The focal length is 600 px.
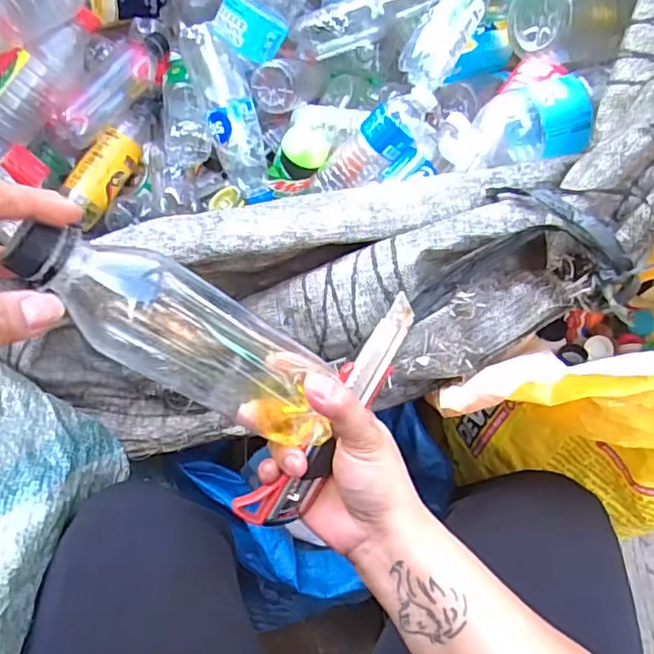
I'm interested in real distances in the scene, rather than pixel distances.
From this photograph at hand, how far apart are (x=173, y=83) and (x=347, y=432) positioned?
2.079 ft

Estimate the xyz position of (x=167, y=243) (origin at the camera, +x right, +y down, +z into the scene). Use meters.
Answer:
(-0.141, -0.074, 0.530)

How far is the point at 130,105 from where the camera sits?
2.553ft

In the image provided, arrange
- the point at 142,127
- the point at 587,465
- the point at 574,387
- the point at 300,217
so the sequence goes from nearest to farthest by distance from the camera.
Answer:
the point at 574,387
the point at 300,217
the point at 587,465
the point at 142,127

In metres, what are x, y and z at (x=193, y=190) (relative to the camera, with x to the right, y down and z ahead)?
(-0.172, -0.176, 0.773)

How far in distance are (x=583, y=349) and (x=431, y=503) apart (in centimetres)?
26.9

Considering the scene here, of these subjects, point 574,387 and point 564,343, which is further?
point 564,343

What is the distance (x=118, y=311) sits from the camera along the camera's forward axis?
30.6 cm

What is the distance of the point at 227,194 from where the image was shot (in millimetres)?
758

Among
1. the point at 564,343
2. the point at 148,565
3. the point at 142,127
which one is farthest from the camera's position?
the point at 142,127

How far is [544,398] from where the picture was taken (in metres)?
0.425

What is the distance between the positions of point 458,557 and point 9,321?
10.14 inches

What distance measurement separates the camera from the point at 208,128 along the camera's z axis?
72.9cm

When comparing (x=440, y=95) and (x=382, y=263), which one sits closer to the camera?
(x=382, y=263)

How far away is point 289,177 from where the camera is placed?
2.464 ft

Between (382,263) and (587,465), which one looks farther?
(587,465)

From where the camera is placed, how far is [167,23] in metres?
0.817

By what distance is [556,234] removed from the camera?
0.483 m

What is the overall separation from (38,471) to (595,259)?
491 mm

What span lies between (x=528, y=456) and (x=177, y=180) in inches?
20.70

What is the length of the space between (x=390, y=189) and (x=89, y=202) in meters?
0.400

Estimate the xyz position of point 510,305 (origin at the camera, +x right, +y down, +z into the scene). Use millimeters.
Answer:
(160, -19, 523)

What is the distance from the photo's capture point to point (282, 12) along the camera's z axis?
751 mm
